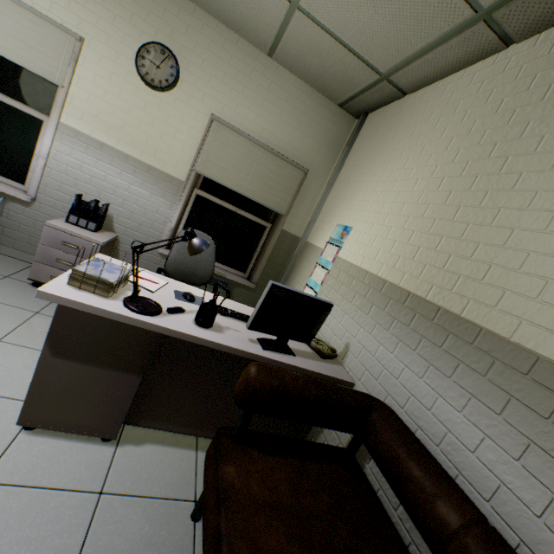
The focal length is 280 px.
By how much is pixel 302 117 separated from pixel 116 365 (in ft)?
11.1

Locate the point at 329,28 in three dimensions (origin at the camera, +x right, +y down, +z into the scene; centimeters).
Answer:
(44, -211, 235)

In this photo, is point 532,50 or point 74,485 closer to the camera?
point 74,485

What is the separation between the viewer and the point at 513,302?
4.10 feet

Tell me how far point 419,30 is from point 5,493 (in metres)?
3.63

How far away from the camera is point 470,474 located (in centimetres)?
116

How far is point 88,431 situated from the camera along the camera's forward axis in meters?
1.61

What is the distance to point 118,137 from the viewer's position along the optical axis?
307cm

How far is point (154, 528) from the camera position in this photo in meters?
1.39

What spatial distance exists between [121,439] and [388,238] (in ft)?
7.62

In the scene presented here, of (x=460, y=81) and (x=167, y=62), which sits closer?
(x=460, y=81)

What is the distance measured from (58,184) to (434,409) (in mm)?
3993

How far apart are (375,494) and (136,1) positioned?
458 centimetres

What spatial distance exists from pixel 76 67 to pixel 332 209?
3.05 meters

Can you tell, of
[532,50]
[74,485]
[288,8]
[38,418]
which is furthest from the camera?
[288,8]

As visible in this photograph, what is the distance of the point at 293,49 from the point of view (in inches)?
112

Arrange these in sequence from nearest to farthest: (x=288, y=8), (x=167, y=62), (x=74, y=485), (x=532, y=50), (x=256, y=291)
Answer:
1. (x=74, y=485)
2. (x=532, y=50)
3. (x=288, y=8)
4. (x=167, y=62)
5. (x=256, y=291)

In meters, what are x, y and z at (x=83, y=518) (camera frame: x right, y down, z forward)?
(-0.91, 1.13, 1.30)

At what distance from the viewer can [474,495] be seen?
112 centimetres

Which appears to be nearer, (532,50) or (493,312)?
(493,312)

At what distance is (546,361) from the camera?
3.54 feet

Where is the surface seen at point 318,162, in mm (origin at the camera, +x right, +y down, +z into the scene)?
(547, -1526, 3686)

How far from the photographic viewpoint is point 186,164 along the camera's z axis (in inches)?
131
